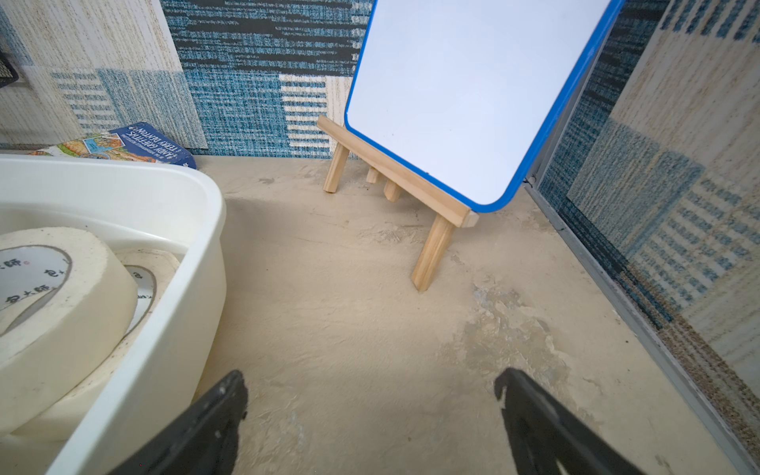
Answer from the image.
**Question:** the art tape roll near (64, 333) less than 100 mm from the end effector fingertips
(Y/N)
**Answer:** N.

